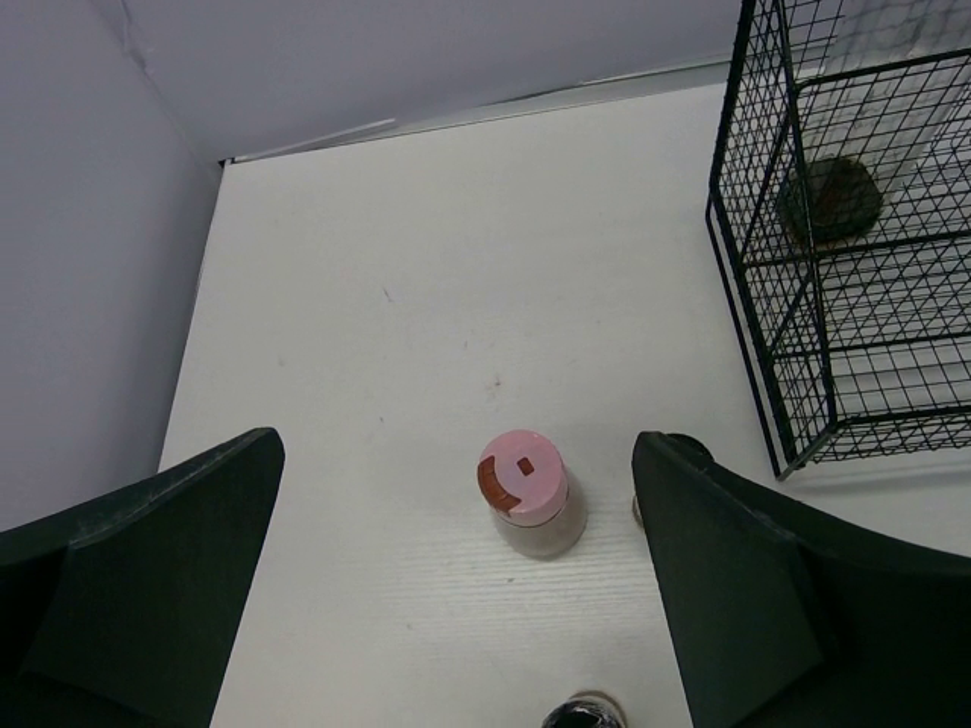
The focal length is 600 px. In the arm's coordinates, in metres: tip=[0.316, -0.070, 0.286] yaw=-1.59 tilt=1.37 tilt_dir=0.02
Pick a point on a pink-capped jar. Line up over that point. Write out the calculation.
Pink-capped jar: at (537, 507)
Spot straight below the gripper: (549, 590)
Offset right in the picture ≈ 0.003 m
Offset up in the picture ≈ 0.027 m
Picture right, in the arm's axes = (cos(yaw), sin(yaw)) = (cos(-1.59), sin(-1.59)) = (-0.019, -1.000)
Picture up, in the arm's axes = (-sin(yaw), cos(yaw)) = (1.000, -0.019)
Move = offset right * picture right + offset up * picture up = 0.003 * (-0.019, -1.000) + 0.027 * (1.000, -0.019) = (0.027, -0.004) m
Goal = tip + move = (0.316, -0.070) + (0.027, -0.004) = (0.343, -0.074) m
Distance to move = sqrt(0.027^2 + (-0.004)^2) = 0.027 m
Lined up already (within 0.02 m)? 0.027 >= 0.02, so no
